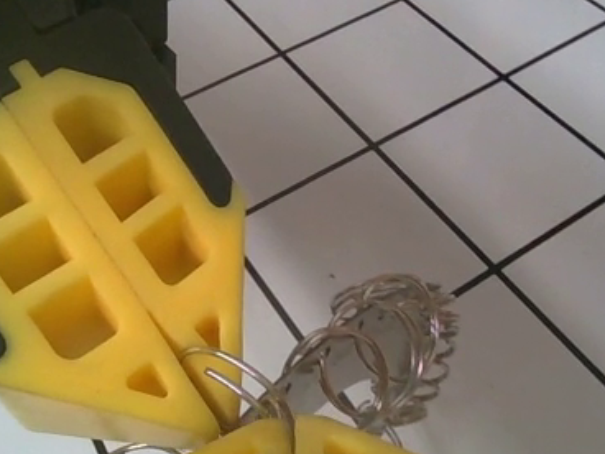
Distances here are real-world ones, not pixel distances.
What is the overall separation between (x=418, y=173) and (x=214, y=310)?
0.886ft

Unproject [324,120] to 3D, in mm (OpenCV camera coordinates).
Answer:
(13, -63, 387)

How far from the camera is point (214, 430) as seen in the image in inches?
4.02

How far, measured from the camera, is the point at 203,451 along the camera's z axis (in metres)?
0.079

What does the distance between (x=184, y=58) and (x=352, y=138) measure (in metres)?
0.131

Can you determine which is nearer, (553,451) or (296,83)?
(553,451)

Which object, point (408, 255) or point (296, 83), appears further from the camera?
point (296, 83)

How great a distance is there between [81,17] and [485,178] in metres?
0.284

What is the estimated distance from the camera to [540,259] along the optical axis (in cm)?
32.7

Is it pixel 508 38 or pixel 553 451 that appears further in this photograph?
pixel 508 38

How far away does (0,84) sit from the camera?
0.101 meters

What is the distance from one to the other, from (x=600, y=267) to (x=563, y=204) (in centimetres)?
4.0

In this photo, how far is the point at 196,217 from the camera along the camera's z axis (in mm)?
108

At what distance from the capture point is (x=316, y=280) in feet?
1.062

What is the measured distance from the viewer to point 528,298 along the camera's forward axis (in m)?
0.314

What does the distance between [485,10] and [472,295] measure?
22.4 centimetres

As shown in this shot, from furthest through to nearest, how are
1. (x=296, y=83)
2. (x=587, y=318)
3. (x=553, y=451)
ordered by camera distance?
(x=296, y=83) > (x=587, y=318) > (x=553, y=451)

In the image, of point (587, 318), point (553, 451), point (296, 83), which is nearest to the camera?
point (553, 451)

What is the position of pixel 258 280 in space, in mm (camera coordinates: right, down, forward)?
(-22, 27, 325)

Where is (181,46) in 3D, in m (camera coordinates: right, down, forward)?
(-0.081, -0.121, 0.432)

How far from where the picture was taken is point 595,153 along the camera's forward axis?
0.365 meters

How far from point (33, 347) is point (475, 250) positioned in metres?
0.268

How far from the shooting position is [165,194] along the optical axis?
0.108 metres
